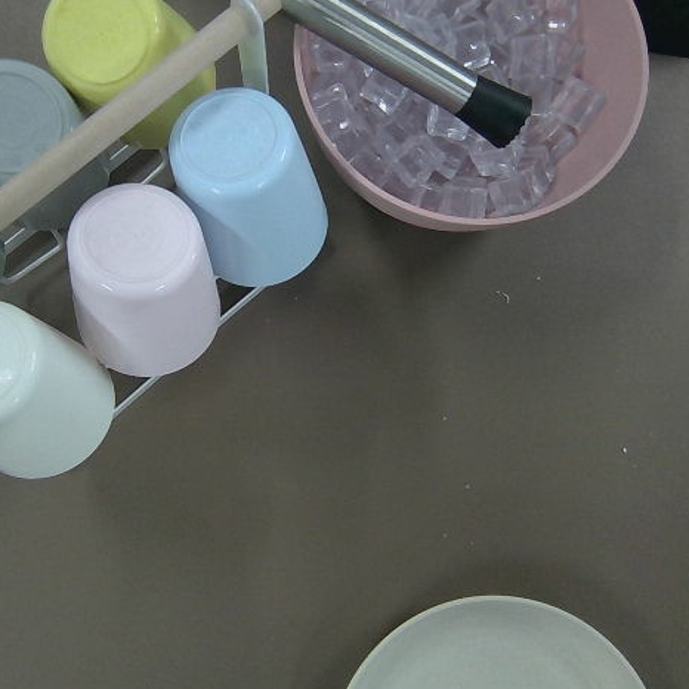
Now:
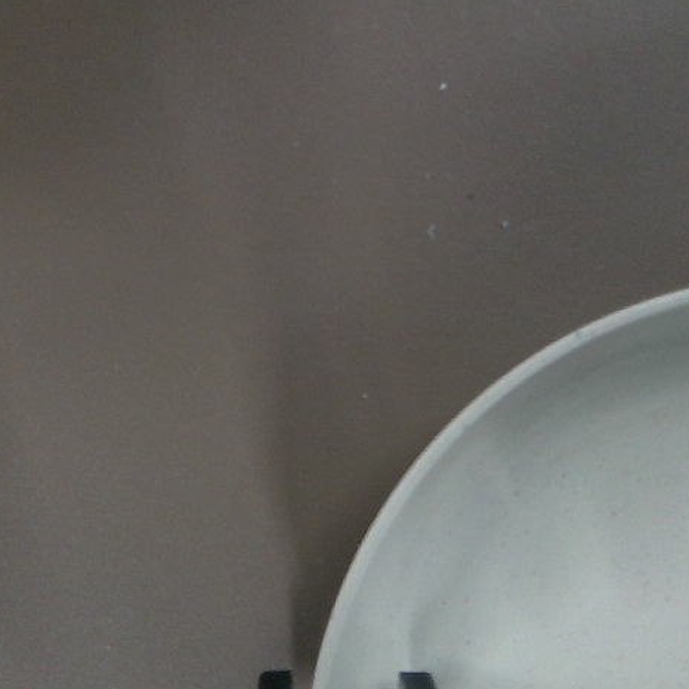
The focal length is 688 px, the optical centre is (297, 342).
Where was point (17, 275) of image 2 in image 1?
[293, 491]
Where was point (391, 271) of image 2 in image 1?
[425, 544]
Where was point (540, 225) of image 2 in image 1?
[484, 549]
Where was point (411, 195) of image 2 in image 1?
[442, 520]
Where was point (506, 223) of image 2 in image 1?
[472, 544]
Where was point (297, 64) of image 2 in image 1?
[419, 457]
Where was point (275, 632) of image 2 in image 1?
[333, 661]
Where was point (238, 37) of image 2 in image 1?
[403, 440]
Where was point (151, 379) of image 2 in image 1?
[325, 548]
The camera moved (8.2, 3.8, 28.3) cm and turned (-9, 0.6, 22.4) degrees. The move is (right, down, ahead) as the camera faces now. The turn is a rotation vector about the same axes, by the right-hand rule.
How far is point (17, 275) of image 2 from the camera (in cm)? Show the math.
In image 1: (293, 491)
Lens distortion: small
Corrected for the turn = (293, 491) rotated by (9, -0.6, -22.4) degrees = (321, 375)
Parallax in x = 321 - 17 = 304 px
Pixels from centre = 321 - 297 = 24 px
Depth = (focal length * move right - pixels from centre * move ahead) / parallax = (688 * 8.2 - 24 * 28.3) / 304 = (5641.6 - 679.2) / 304 = 4962.4 / 304 = 16.3 cm
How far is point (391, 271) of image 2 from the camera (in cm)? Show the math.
In image 1: (425, 544)
Lens distortion: small
Corrected for the turn = (425, 544) rotated by (9, -0.6, -22.4) degrees = (459, 373)
Parallax in y = 373 - 271 = 102 px
Pixels from centre = 373 - 342 = 31 px
Depth = (focal length * move down - pixels from centre * move ahead) / parallax = (688 * 3.8 - 31 * 28.3) / 102 = (2614.4 - 877.3) / 102 = 1737.1 / 102 = 17.0 cm
